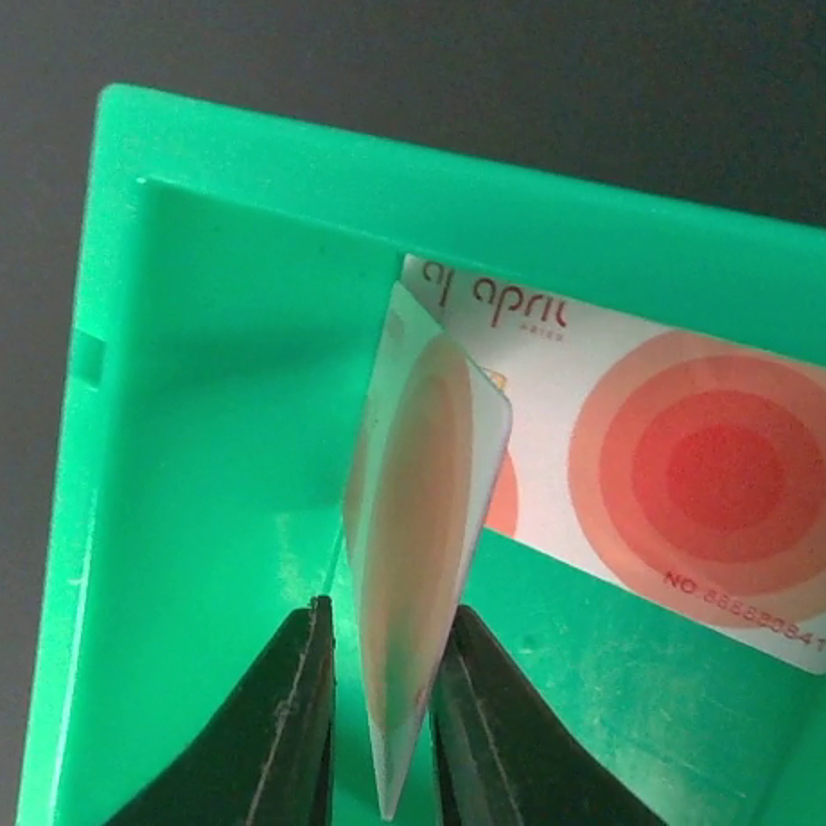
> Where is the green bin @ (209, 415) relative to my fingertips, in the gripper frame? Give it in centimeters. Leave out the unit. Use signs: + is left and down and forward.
(+2.7, -2.2, +2.5)
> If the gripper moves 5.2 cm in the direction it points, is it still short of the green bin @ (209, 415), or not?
no
